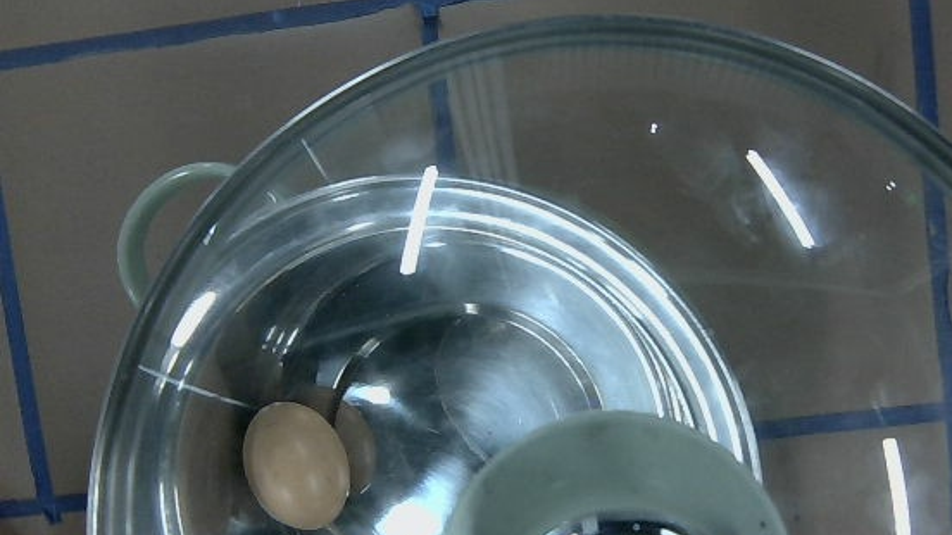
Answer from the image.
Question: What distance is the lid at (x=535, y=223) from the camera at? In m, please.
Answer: The camera is separated from the lid at (x=535, y=223) by 0.261 m.

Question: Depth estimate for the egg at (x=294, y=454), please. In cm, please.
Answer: The distance from the camera to the egg at (x=294, y=454) is 31.5 cm.

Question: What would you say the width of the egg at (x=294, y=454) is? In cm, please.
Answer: The true width of the egg at (x=294, y=454) is 3.9 cm.

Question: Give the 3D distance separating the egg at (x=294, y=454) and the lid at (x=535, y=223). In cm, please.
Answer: As the crow flies, the egg at (x=294, y=454) to the lid at (x=535, y=223) is 14.0 cm.

